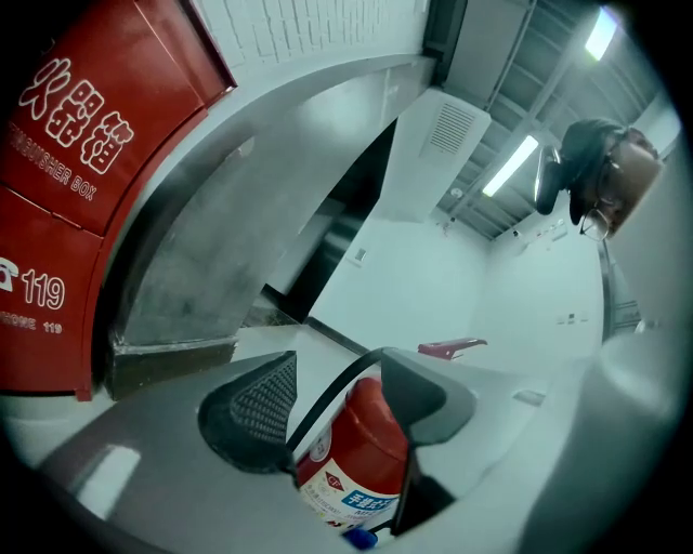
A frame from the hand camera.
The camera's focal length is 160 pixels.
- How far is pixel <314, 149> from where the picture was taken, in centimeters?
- approx. 42.4 cm
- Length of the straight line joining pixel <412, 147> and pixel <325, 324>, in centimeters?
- approx. 280.9 cm
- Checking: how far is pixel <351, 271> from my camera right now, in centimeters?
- approx. 268.8 cm
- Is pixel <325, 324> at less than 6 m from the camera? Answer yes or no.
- yes
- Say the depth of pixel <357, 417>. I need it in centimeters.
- approx. 12.7 cm
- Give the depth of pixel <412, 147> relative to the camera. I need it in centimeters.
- approx. 172.6 cm
